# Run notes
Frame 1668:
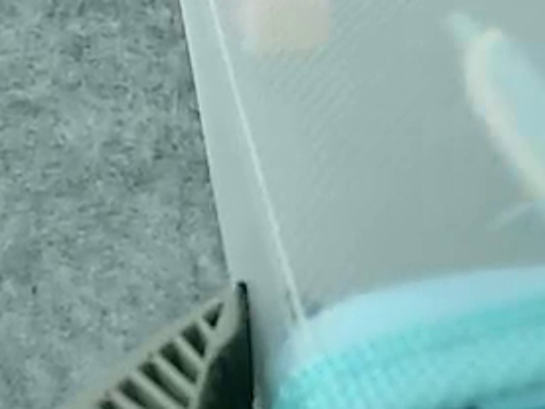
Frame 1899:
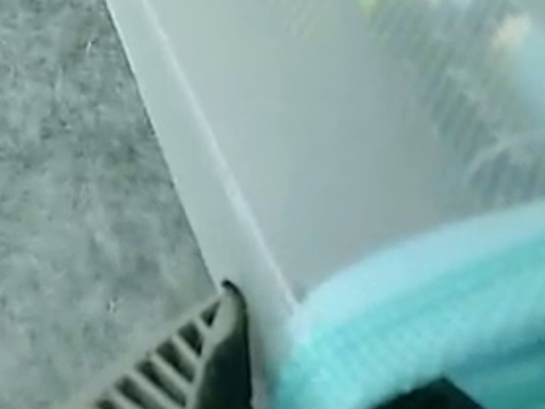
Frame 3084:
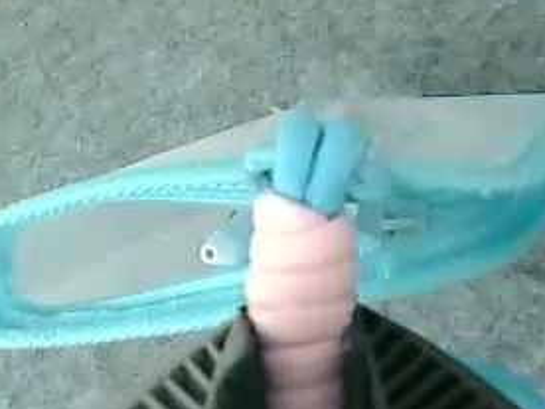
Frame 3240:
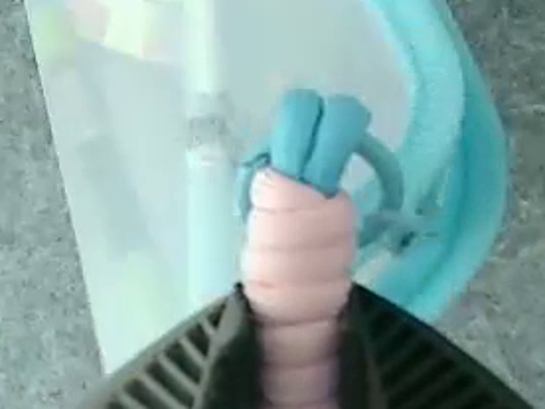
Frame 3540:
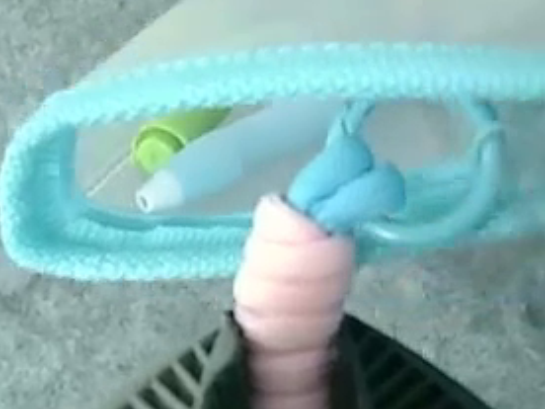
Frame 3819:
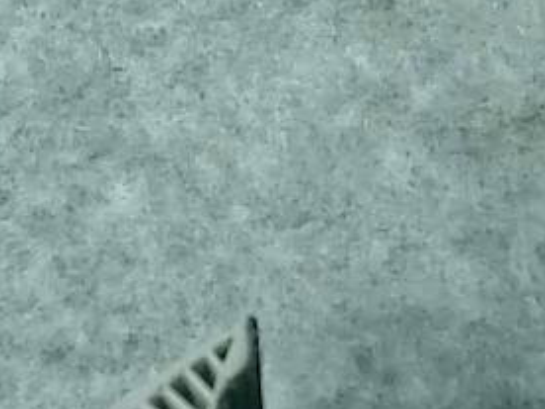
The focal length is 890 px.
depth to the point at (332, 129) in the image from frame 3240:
12.5 centimetres.
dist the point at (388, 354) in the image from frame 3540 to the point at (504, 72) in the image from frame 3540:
4.1 centimetres.
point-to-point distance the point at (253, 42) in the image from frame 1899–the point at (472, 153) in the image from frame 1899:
4.7 centimetres.
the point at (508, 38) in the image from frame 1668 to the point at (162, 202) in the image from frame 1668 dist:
8.5 centimetres.
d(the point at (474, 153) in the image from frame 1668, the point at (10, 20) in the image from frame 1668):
11.1 centimetres.
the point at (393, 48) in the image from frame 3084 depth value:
36.8 centimetres.
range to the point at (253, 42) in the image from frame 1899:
17.1 centimetres.
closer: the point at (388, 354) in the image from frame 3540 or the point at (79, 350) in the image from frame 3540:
The point at (388, 354) in the image from frame 3540.
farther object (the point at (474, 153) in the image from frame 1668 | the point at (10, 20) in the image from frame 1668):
The point at (10, 20) in the image from frame 1668.
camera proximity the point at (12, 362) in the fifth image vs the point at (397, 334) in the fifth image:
The point at (397, 334) in the fifth image.
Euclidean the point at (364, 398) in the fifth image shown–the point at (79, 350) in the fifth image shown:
21.7 centimetres.
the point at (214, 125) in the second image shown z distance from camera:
16.1 centimetres.
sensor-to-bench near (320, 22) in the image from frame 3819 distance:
19.0 centimetres.
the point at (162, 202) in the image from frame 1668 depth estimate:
19.7 centimetres.
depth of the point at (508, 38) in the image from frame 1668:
19.6 centimetres.
